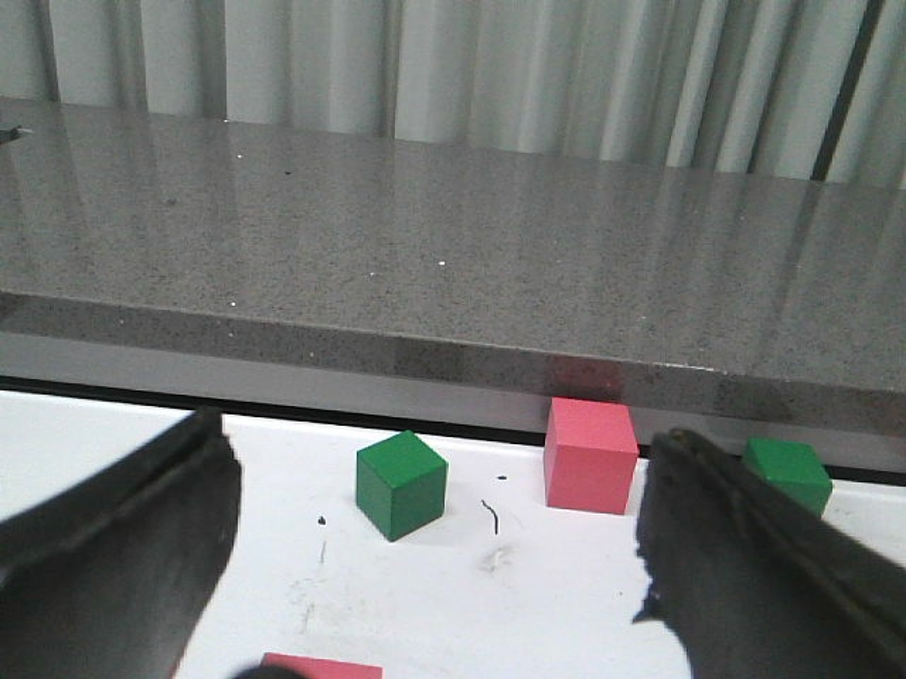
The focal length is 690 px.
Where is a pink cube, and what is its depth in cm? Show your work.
Location: (589, 444)
Edge pixels: (585, 510), (596, 402)
Size in pixels = sqrt((596 - 585)^2 + (510 - 402)^2) = 109 px
True size: about 8.3 cm
Depth = focal length * true size / size in pixels = 690 * 8.3 / 109 = 52.5 cm
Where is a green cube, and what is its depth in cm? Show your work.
Location: (401, 474)
Edge pixels: (359, 504), (445, 461)
Size in pixels = sqrt((445 - 359)^2 + (504 - 461)^2) = 96 px
True size: about 7.2 cm
Depth = focal length * true size / size in pixels = 690 * 7.2 / 96 = 51.8 cm
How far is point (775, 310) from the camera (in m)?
0.655
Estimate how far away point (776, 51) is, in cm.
103.6
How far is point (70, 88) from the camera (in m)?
1.137
